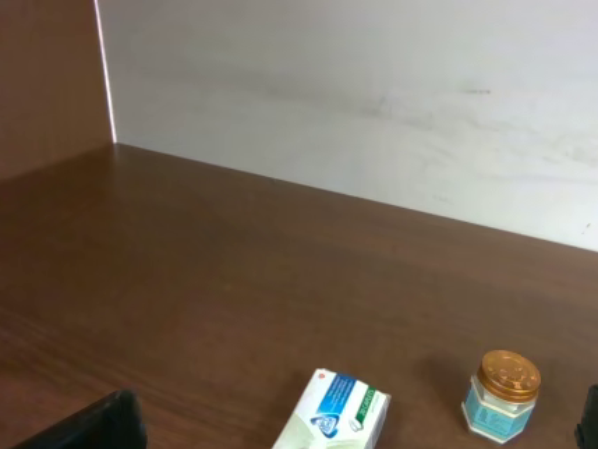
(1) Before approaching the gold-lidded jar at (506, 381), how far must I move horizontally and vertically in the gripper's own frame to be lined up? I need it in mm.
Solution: 90 right, 129 down
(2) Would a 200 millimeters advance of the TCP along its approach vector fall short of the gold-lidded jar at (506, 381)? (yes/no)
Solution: no
